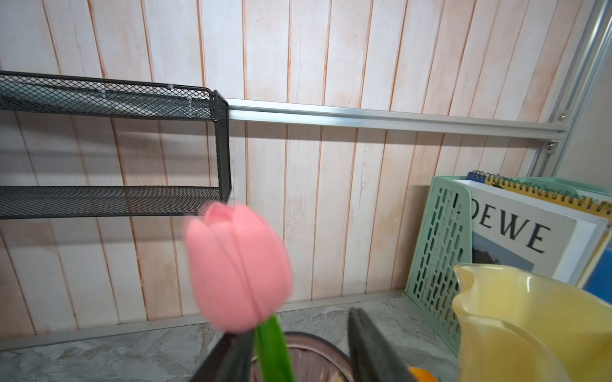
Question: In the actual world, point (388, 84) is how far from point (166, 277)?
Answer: 0.557 m.

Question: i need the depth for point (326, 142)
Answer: 0.421 m.

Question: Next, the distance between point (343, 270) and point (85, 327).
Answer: 0.532 m.

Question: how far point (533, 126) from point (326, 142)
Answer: 0.450 m.

